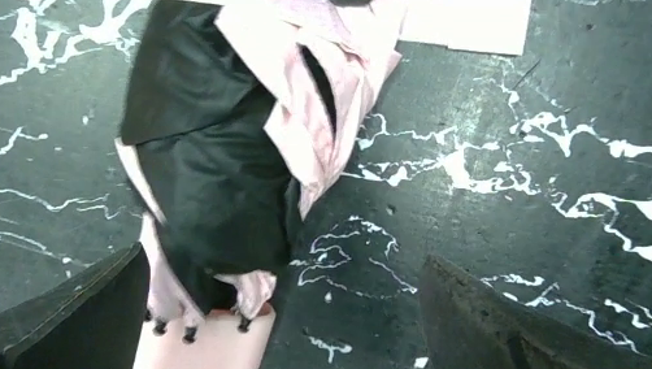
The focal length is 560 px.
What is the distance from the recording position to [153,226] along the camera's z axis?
0.158 meters

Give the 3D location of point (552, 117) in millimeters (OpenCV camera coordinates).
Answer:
(79, -23, 203)

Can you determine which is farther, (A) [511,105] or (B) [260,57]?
(A) [511,105]

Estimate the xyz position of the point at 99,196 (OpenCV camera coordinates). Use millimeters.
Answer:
(-85, 5, 206)

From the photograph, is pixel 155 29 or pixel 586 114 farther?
pixel 586 114

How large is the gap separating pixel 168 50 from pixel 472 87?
107mm

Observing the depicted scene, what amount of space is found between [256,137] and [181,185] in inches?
0.99

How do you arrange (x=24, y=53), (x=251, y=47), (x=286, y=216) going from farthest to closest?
1. (x=24, y=53)
2. (x=286, y=216)
3. (x=251, y=47)

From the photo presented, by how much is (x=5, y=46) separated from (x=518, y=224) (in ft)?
0.652

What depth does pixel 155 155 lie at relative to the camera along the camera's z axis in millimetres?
154

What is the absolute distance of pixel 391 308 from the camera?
8.28 inches

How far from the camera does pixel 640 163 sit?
20.4cm

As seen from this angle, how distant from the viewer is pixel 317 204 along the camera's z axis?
20.6 centimetres

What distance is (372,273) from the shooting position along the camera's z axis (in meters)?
0.209

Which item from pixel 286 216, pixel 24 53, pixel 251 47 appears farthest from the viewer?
pixel 24 53

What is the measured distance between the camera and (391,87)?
0.202 meters

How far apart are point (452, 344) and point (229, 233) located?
7.0 cm

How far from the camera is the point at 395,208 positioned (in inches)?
8.12

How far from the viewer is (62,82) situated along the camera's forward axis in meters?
0.201

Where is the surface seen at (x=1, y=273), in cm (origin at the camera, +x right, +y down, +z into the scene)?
(-12.6, 3.5, 20.9)

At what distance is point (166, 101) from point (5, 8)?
0.098 meters

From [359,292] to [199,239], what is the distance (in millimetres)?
75

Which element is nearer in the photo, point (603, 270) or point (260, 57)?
point (260, 57)
